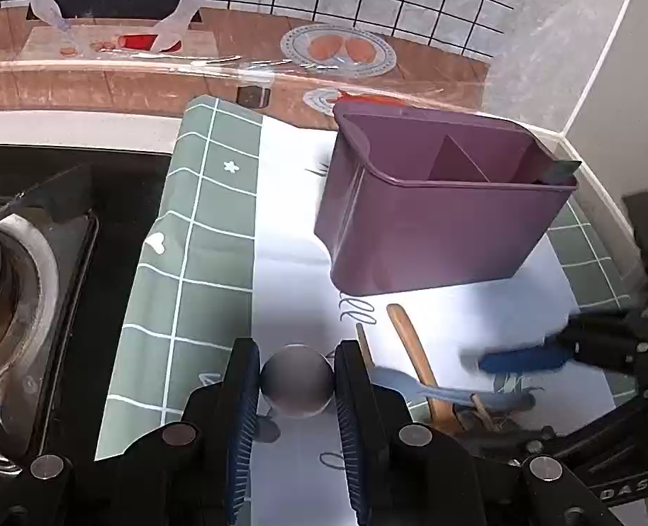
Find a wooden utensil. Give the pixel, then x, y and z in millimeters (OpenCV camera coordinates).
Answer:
[410,339], at (60, 53, 298)

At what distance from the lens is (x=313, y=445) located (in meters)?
0.235

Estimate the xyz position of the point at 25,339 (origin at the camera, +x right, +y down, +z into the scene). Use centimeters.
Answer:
(-17.8, 5.0, 21.5)

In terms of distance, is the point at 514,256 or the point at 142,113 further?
the point at 142,113

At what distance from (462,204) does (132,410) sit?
0.753 ft

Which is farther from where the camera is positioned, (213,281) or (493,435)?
(213,281)

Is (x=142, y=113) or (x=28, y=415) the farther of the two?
(x=142, y=113)

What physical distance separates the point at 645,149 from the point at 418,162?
0.276 meters

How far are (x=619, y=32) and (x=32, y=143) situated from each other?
25.62 inches

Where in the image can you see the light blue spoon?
(406, 385)

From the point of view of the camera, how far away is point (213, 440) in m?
0.077

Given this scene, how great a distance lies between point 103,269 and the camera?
0.271 meters

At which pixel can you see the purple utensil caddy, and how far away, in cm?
(434,225), 27.7 cm

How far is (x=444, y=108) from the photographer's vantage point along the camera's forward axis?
0.445 m

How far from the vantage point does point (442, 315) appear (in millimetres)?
321

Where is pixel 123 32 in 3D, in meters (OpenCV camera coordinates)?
(-0.190, -0.220, 0.344)

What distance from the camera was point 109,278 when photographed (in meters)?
0.267

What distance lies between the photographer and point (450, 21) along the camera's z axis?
37.5 cm

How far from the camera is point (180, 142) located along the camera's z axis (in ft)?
1.144

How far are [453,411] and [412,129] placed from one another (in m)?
0.199

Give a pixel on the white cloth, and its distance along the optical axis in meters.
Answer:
[293, 254], 0.325 meters
